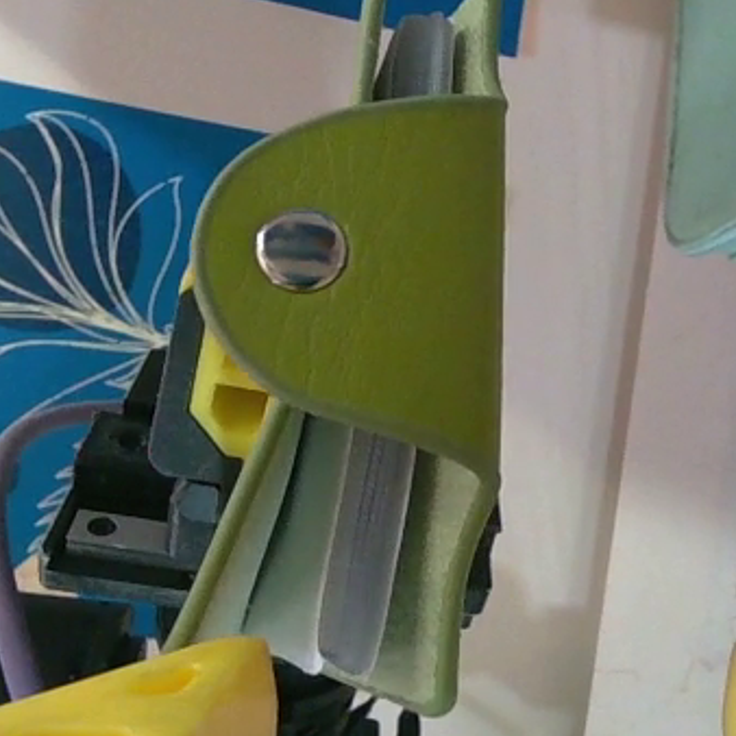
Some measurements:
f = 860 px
How far sideways must you move the gripper to be aligned with the small olive-green fold-over card holder at (369, 340)? (in meters)
Answer:
0.015 m left
Along the approach direction, how far must the gripper still advance to reach the small olive-green fold-over card holder at (369, 340)?
A. 0.021 m
B. 0.040 m
Answer:
A
